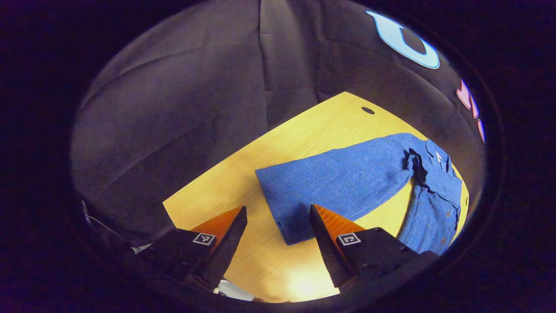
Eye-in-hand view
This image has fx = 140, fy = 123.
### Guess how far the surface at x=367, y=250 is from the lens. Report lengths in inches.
about 2.0 inches

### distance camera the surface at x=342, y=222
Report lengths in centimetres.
about 9.6 centimetres

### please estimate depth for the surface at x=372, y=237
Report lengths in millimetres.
about 62 millimetres

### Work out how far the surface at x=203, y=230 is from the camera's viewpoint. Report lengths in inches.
about 3.3 inches

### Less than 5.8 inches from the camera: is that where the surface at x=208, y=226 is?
yep

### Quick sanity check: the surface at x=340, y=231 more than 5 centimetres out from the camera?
yep

